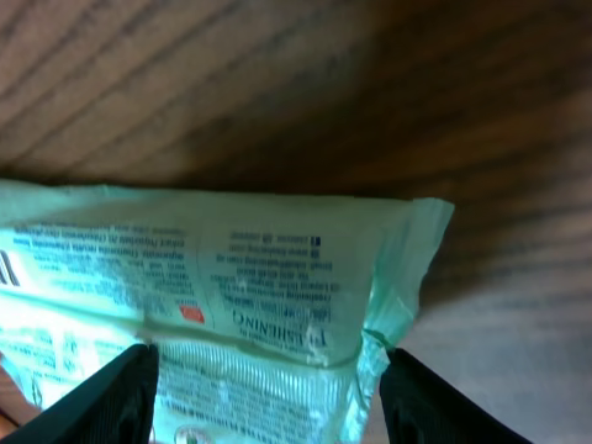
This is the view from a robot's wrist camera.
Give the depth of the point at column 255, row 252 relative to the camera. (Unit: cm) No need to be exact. 8 cm
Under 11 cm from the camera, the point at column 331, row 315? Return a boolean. True
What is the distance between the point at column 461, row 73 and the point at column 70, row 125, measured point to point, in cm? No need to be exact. 9 cm
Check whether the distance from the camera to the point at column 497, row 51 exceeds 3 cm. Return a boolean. True
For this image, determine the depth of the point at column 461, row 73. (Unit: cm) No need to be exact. 7 cm
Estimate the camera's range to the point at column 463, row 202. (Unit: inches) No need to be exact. 3 in
